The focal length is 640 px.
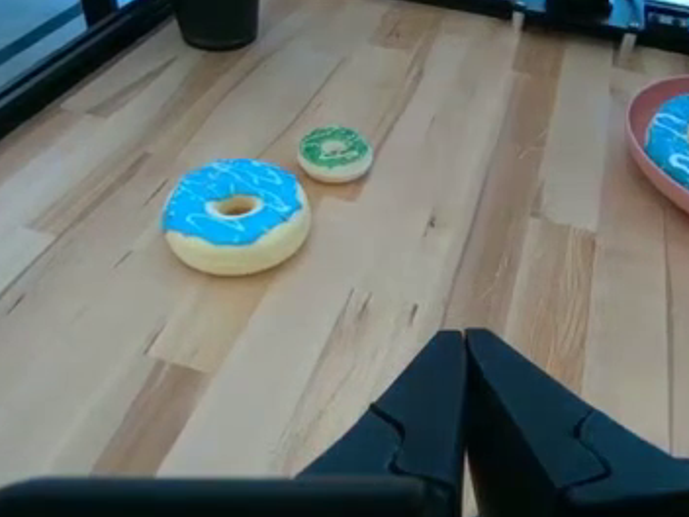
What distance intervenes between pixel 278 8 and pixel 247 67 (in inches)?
4.86

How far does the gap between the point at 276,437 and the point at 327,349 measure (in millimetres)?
56

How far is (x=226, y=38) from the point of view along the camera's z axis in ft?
1.85

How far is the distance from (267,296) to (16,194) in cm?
18.6

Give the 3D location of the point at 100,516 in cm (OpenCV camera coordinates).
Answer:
(-1.3, 1.4, 3.7)

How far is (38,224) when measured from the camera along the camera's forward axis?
1.330 feet

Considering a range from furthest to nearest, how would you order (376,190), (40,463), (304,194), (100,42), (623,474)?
1. (100,42)
2. (376,190)
3. (304,194)
4. (40,463)
5. (623,474)

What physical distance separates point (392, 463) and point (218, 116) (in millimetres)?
465

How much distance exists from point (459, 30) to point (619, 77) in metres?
0.16

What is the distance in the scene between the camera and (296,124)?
491 millimetres

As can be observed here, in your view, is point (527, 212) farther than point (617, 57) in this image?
No

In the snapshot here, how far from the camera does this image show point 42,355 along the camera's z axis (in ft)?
1.10

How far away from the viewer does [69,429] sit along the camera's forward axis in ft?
1.00

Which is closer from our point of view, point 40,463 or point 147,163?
point 40,463

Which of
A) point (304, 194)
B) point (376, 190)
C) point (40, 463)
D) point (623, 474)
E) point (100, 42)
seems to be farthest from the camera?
point (100, 42)

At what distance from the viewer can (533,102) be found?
52.3 centimetres

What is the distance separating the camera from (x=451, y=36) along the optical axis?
1.993ft

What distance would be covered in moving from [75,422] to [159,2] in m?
0.44

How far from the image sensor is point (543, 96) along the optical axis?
20.81 inches

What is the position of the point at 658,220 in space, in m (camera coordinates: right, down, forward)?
(0.216, -0.026, 0.416)

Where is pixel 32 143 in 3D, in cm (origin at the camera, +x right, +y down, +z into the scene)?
(-21.7, -8.1, 46.6)

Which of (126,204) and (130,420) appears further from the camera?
(126,204)

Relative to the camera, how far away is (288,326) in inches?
13.81
